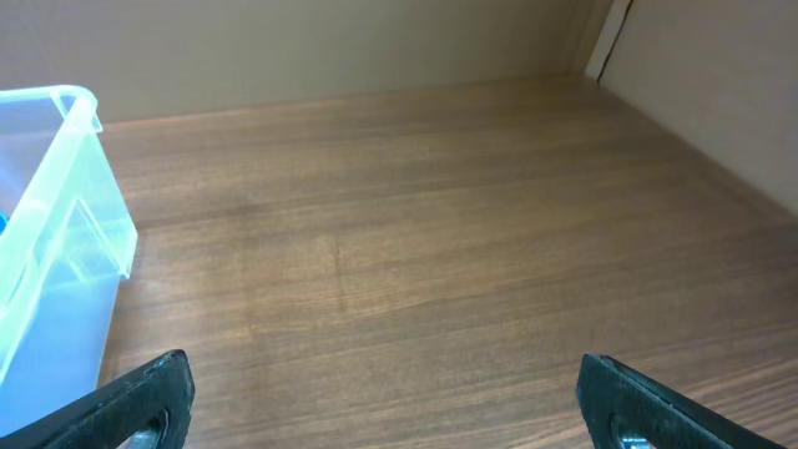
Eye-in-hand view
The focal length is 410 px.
- range to the container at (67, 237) from gripper tips (mm): 275
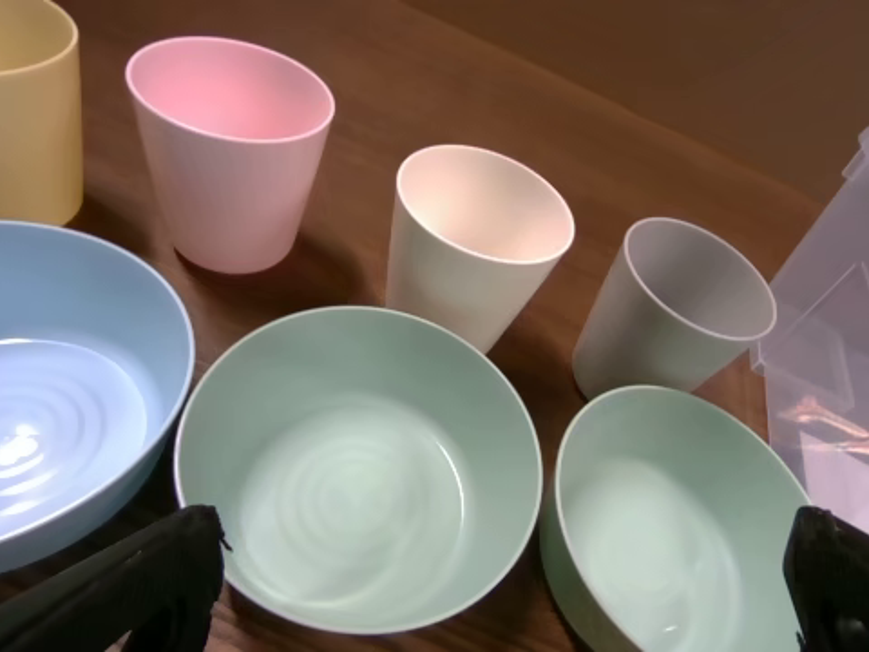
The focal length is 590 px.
- range to the bowl at (359, 444) from gripper tips (mm): 161
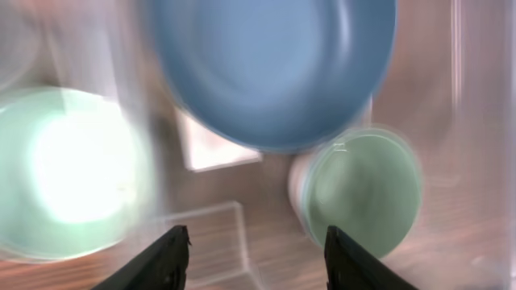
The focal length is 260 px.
- range to the blue bowl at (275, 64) from gripper tips (mm): 203
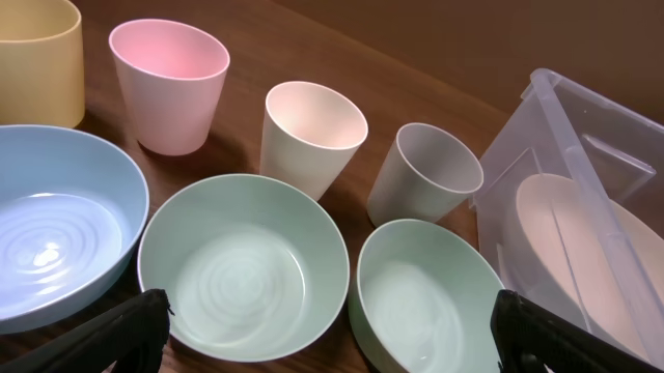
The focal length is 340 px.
- range to the yellow cup from gripper tips (mm): 248
